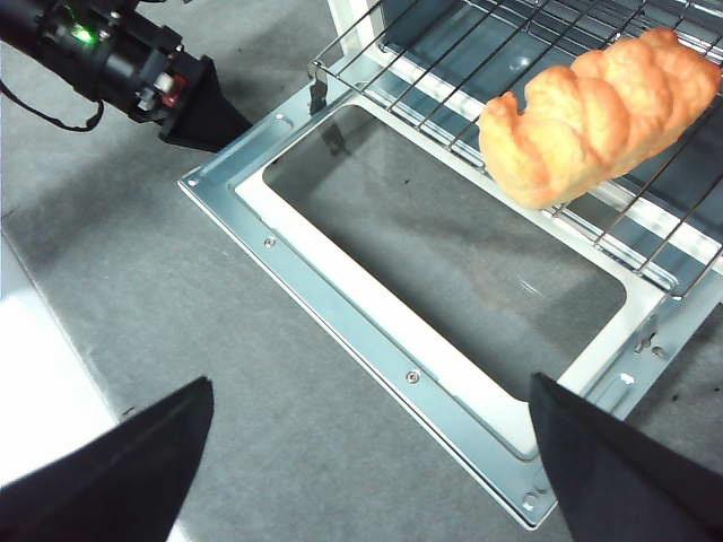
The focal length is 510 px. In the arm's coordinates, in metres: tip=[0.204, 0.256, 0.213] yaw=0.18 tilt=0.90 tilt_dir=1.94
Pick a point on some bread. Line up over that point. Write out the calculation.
Bread: pixel (599, 107)
Spot straight below the gripper: (446, 484)
Error right in the image ≈ 0.086 m
Error up in the image ≈ 0.134 m
Image right, in the arm's axes = (cos(yaw), sin(yaw)) = (cos(0.18), sin(0.18)) = (0.984, 0.179)
Image up, in the arm's axes = (-sin(yaw), cos(yaw)) = (-0.179, 0.984)
Move = error right · image right + error up · image up = 0.086 · (0.984, 0.179) + 0.134 · (-0.179, 0.984) = (0.061, 0.147) m
Target = tip + move = (0.204, 0.256) + (0.061, 0.147) = (0.265, 0.403) m
Distance to move = √(0.061² + 0.147²) = 0.159 m
Lined up already (within 0.02 m)? 0.159 ≥ 0.02, so no
